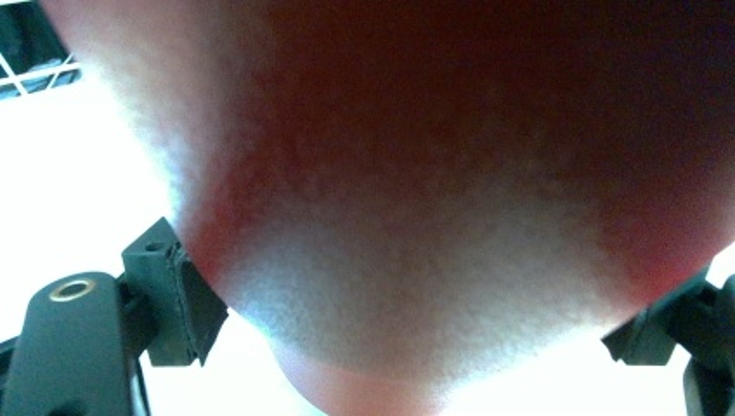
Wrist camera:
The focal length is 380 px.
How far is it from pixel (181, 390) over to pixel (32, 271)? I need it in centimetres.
~11.1 centimetres
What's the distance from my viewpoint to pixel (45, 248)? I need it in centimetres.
~20.0 centimetres
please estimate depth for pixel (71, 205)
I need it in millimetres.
~222 millimetres
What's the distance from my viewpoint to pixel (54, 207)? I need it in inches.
~8.7 inches
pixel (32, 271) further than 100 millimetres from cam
Yep
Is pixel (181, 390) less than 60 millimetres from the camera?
Nope
